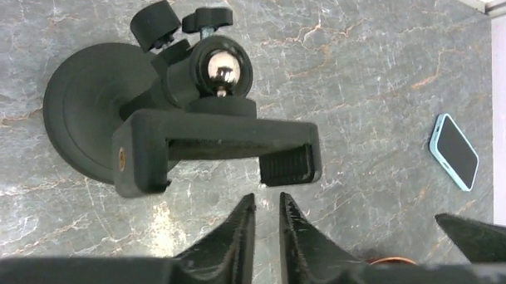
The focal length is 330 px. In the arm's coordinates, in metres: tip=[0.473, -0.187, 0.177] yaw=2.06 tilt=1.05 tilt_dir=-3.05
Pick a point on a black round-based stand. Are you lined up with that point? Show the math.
Black round-based stand: pixel (105, 75)
Spot straight below the gripper: (163, 188)
Gap right in the picture ~ -0.051 m
Gap up in the picture ~ 0.087 m
Picture right, in the arm's axes = (cos(yaw), sin(yaw)) = (cos(2.06), sin(2.06)) = (-0.470, 0.883)
Picture up, in the arm's axes = (-sin(yaw), cos(yaw)) = (-0.883, -0.470)
Move = gap right * picture right + gap up * picture up = -0.051 * (-0.470, 0.883) + 0.087 * (-0.883, -0.470) = (-0.053, -0.086) m
Goal = tip + move = (0.473, -0.187) + (-0.053, -0.086) = (0.420, -0.273) m
Length of the move = sqrt((-0.053)**2 + (-0.086)**2) = 0.101 m
Lined up (within 0.02 m)? 0.101 >= 0.02, so no
